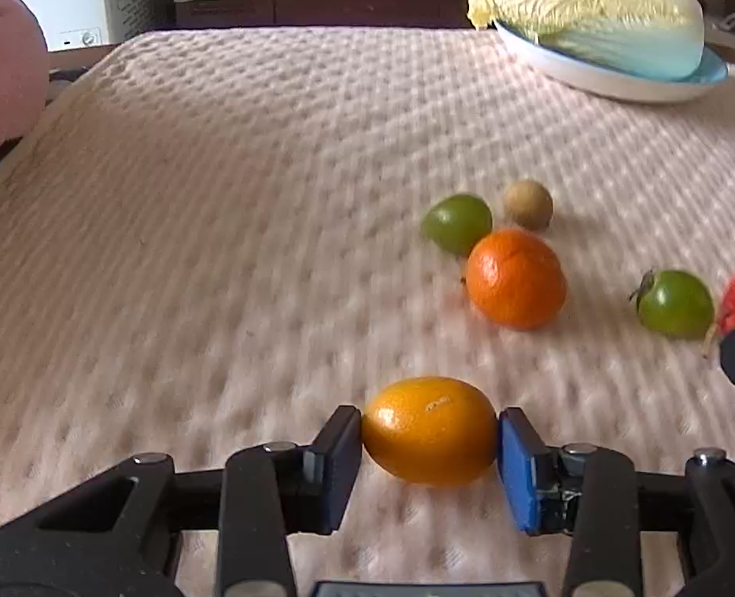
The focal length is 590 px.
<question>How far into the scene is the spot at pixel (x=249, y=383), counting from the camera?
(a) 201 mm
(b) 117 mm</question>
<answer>(a) 201 mm</answer>
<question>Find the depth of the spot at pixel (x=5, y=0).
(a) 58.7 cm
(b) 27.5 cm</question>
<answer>(b) 27.5 cm</answer>
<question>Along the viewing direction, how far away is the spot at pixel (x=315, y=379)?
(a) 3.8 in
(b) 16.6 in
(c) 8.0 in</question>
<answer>(c) 8.0 in</answer>
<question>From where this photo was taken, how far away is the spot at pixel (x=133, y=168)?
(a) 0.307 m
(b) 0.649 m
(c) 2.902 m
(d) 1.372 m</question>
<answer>(a) 0.307 m</answer>
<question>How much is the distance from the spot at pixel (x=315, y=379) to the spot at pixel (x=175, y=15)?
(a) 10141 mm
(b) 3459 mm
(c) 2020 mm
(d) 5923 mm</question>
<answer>(c) 2020 mm</answer>
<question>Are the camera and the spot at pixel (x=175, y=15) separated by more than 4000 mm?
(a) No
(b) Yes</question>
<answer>(a) No</answer>
